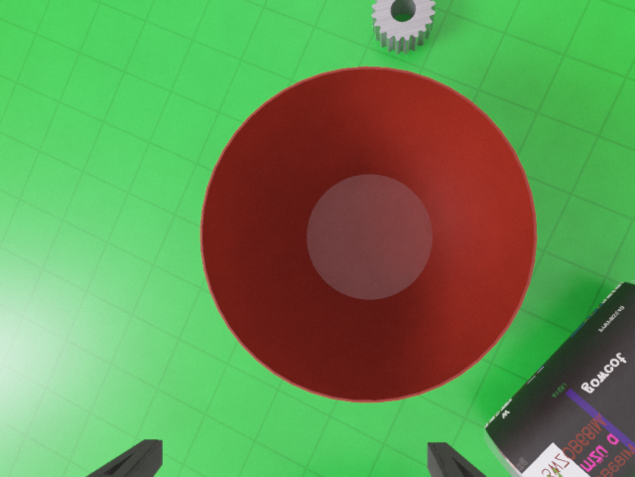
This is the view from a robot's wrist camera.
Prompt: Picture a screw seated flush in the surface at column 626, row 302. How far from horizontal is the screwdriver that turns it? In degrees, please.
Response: 21°.

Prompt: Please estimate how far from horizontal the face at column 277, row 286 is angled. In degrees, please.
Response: 60°.

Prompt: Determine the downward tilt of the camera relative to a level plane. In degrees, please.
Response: 81°.

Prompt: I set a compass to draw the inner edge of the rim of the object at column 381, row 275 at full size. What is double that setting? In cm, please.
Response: 15.8 centimeters.

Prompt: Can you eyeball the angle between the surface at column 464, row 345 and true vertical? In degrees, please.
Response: 14°.

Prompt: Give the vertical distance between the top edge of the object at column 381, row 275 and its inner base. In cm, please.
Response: 8.4 centimeters.

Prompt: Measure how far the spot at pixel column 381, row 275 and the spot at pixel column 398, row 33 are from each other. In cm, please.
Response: 15.0 centimeters.

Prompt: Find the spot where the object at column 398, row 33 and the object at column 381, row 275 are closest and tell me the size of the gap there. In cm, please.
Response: 5.5 centimeters.

